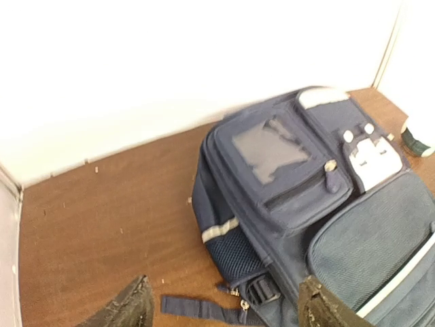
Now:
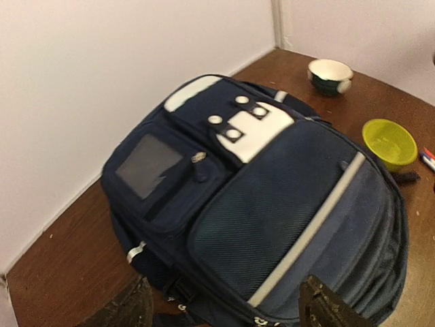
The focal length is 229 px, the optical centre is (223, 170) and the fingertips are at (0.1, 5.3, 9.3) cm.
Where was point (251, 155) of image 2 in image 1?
[370, 186]
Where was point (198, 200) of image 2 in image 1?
[324, 209]
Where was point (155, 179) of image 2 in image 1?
[279, 168]
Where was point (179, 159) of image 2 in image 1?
[309, 159]
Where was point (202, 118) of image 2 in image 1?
[333, 128]
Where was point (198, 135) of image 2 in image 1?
[328, 143]
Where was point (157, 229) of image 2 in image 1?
[278, 223]
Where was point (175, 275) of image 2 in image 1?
[260, 272]
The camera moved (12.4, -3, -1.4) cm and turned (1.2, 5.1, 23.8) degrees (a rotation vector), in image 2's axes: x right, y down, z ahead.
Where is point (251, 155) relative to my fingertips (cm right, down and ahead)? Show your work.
Same point in image 1: (370, 186)
Lens distortion: too large to triangulate
Estimated depth ≈ 27.6 cm
Right of the camera = (x - centre x) · depth / focal length = (251 - 223) · 27.6 / 229 = 3.4 cm
Down from the camera = (y - centre y) · depth / focal length = (155 - 170) · 27.6 / 229 = -1.8 cm
Offset = (right, down, depth) - fingertips = (3.4, -1.8, 27.6) - (0.1, 5.3, 9.3) = (3.3, -7.1, 18.3) cm
Would closing now pinch that exact spot? no
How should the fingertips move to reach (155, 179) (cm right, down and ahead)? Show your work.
Same point in image 1: (279, 168)
Lens distortion: small
Without the rotation = (279, 168) rotated by (-1.2, -5.1, -23.8) degrees = (254, 155)
Parallax in x = 254 - 155 = 99 px
Pixels from centre = 254 - 223 = 31 px
Depth = (focal length · move right - pixels from centre · move ahead) / parallax = (229 · 12.4 - 31 · (-1.4)) / 99 = (2839.6 - (-43.4)) / 99 = 2883 / 99 = 29.1 cm
Right of the camera ≈ -8.9 cm
Down from the camera ≈ 1.2 cm
Offset = (right, down, depth) - fingertips = (-8.9, 1.2, 29.1) - (0.1, 5.3, 9.3) = (-9.0, -4.1, 19.8) cm
Would closing now pinch that exact spot? no
